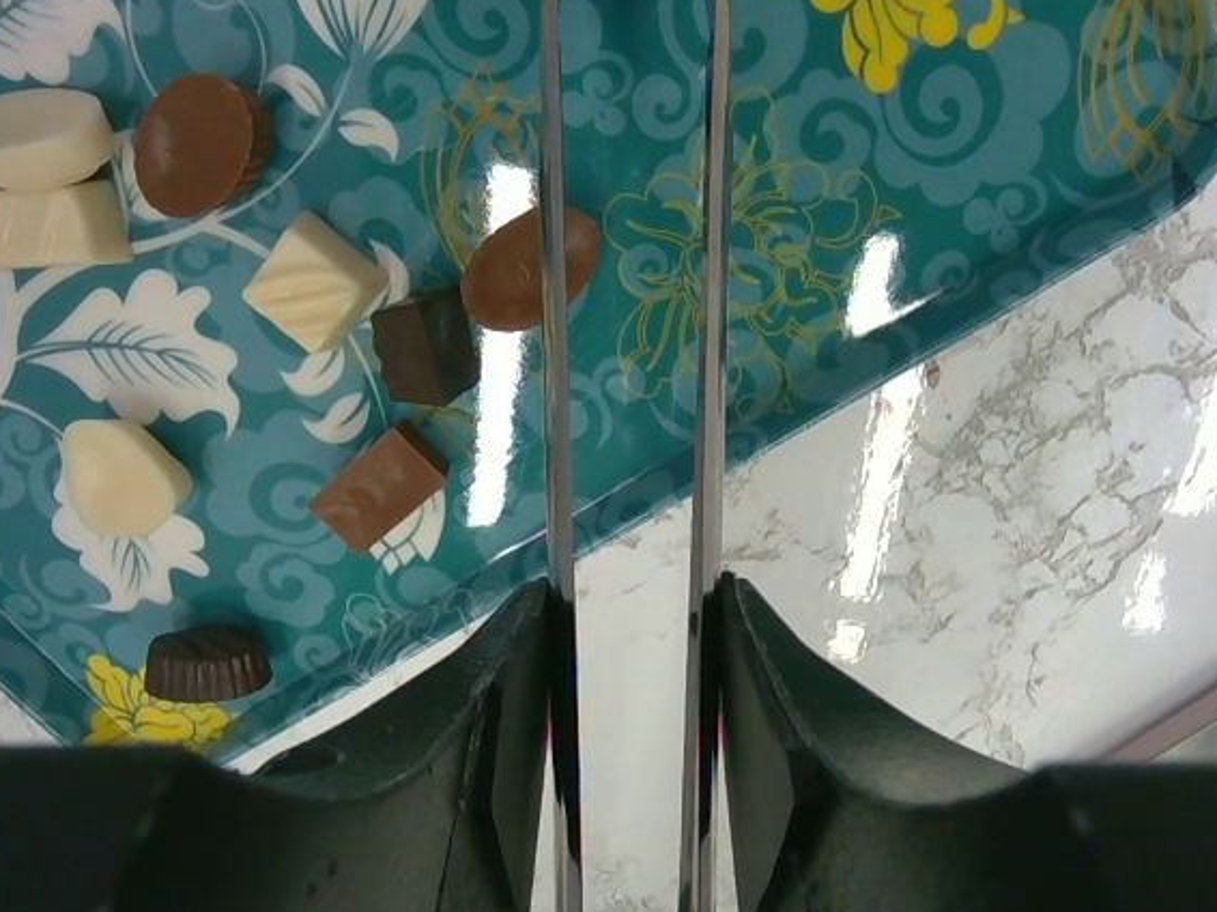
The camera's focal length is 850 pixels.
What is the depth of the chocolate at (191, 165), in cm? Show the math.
True size: about 3.5 cm
Opposite edges: (168, 213), (233, 82)
Size in pixels = sqrt((233 - 168)^2 + (213 - 82)^2) = 146 px
Depth = focal length * true size / size in pixels = 850 * 3.5 / 146 = 20.4 cm
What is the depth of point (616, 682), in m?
0.28
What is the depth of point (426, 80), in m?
0.20
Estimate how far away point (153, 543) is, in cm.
25.5
